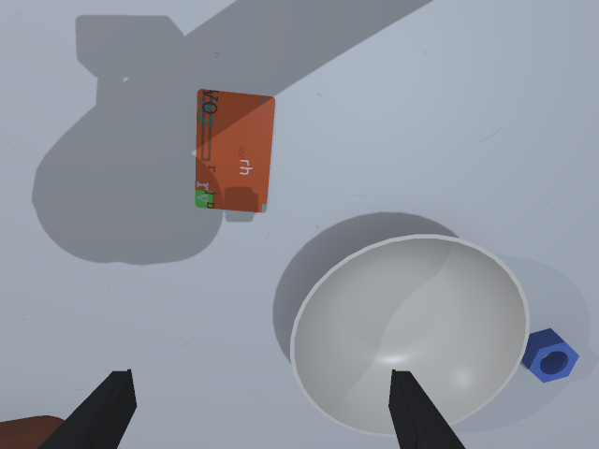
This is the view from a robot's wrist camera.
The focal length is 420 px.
Q1. Give me the range from the camera to the card @ (233,150). Report lengths in meters. Just the number.
A1. 0.303

Q2. Give me the range from the camera to the nut @ (551,362). Report lengths in meters. Just the number.
A2. 0.377

Q3. Give me the range from the camera to the bowl @ (411,325). Report lengths in meters. Just the number.
A3. 0.361

Q4. Give me the range from the camera to the spot at pixel (224,133). Report lengths in meters. Just the number.
A4. 0.298

Q5. Give me the range from the camera to the spot at pixel (307,315). Report lengths in meters. Just the number.
A5. 0.316

Q6. Give me the range from the camera to the spot at pixel (26,73). Report lengths in meters. Just the number.
A6. 0.278

Q7. How far away does the spot at pixel (387,82) sit from the point where this was shot? Report lengths in meters. Just the number.
A7. 0.293

